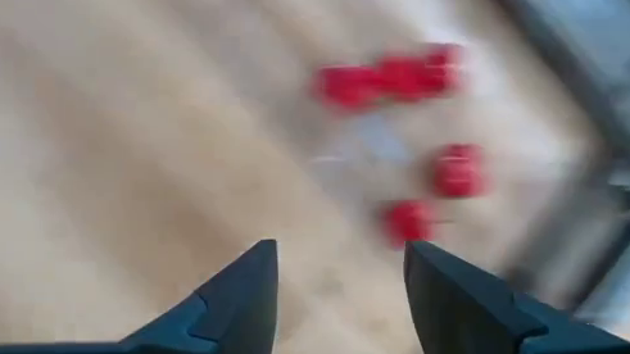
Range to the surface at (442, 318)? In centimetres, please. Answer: About 8.3 centimetres
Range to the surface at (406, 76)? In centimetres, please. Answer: About 27.1 centimetres
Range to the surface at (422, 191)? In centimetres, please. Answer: About 29.0 centimetres
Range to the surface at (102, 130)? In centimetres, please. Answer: About 23.6 centimetres
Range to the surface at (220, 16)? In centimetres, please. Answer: About 25.8 centimetres
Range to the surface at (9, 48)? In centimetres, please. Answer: About 22.5 centimetres
